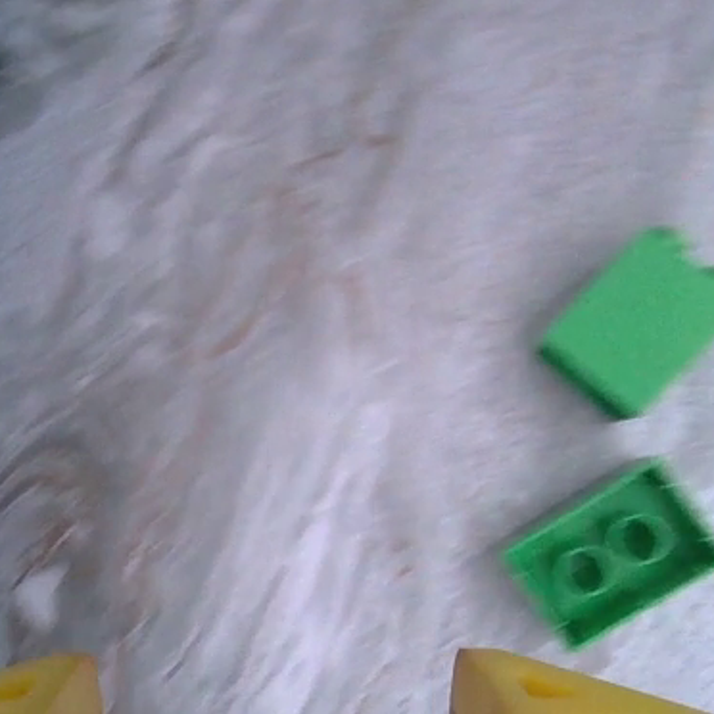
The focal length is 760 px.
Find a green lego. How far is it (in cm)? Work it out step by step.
Pixel: (655, 309)
Opposite edges: (599, 275), (688, 365)
Span in pixels = √((688 - 599)² + (365 - 275)²) = 127 px
Physical span ≈ 3.1 cm
Depth = focal length × physical span / span in pixels = 760 × 3.1 / 127 = 18.6 cm
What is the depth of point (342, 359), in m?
0.242
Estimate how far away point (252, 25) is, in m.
0.255
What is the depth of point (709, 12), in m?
0.217
